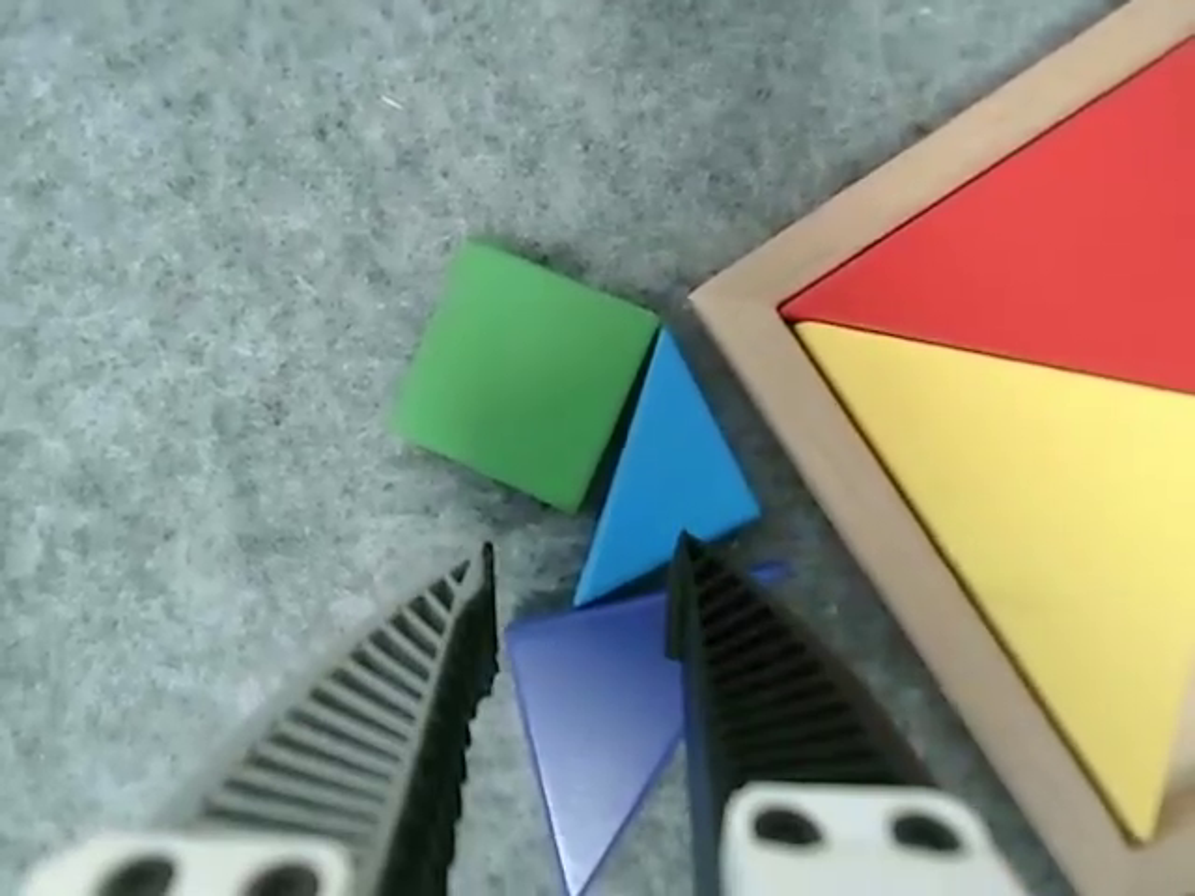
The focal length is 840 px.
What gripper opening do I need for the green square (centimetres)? 3.5 centimeters
